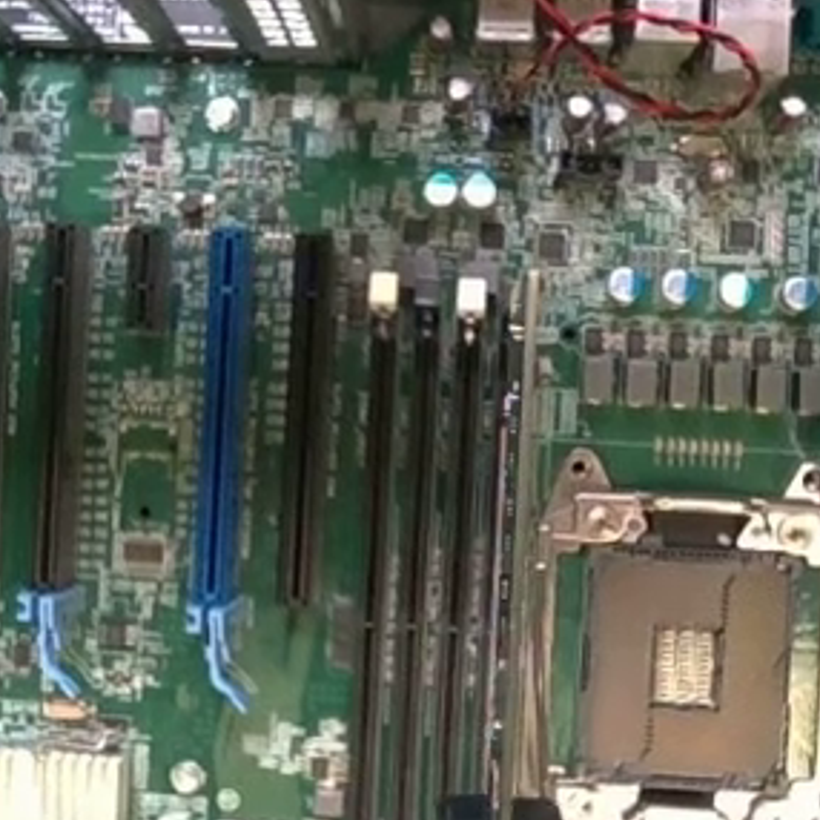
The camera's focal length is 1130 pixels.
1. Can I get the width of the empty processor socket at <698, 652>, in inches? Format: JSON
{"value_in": 1.9}
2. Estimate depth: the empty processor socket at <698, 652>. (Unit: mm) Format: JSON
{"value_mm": 276}
